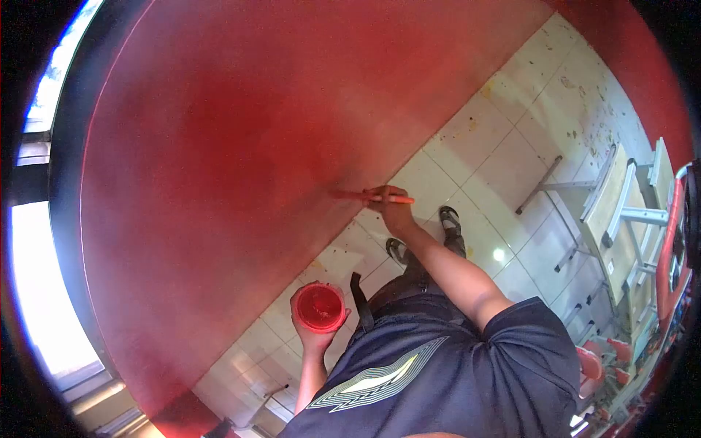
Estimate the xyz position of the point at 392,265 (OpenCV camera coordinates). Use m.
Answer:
(0.209, 0.300, 1.364)

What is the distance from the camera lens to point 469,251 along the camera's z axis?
48.85 inches

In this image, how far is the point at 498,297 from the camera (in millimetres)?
334

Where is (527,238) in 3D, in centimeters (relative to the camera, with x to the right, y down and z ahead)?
(108.4, 13.3, 114.5)

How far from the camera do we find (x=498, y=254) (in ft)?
3.952

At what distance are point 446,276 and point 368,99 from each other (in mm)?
889

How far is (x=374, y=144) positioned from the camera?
3.622ft

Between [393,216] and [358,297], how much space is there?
0.715 ft

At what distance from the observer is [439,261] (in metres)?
0.423

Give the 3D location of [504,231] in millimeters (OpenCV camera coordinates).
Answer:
(900, 88, 1180)

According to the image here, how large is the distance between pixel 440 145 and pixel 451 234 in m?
0.534

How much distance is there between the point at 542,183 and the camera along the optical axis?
3.566 ft

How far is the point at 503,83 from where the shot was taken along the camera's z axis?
1102 millimetres

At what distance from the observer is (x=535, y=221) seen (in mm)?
1124

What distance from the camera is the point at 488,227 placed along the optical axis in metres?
1.207
